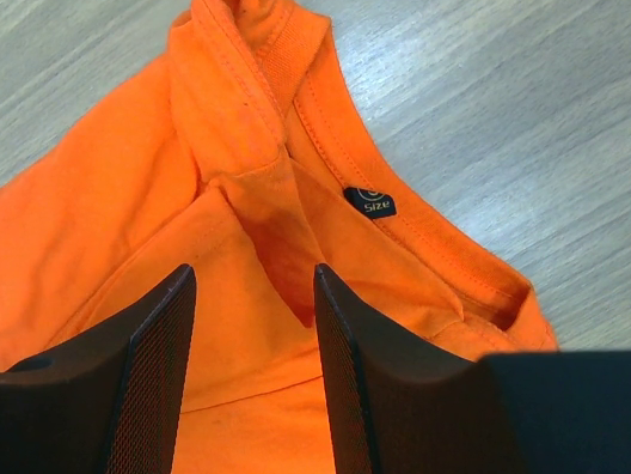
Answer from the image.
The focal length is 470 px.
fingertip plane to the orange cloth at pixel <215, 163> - 4 centimetres
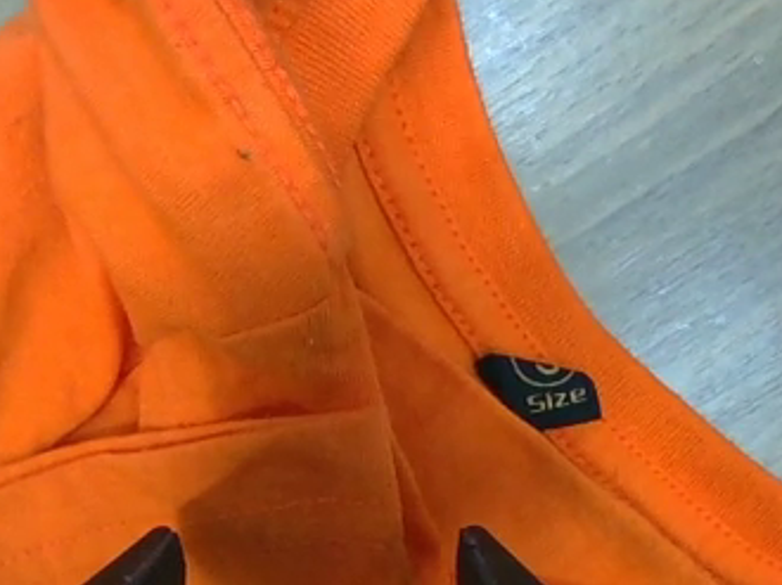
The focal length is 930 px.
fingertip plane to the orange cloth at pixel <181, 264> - 2 centimetres
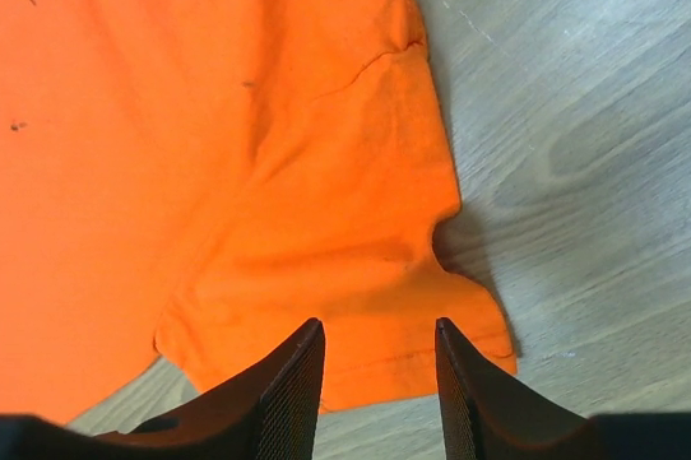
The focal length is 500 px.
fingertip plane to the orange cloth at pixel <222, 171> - 10 centimetres
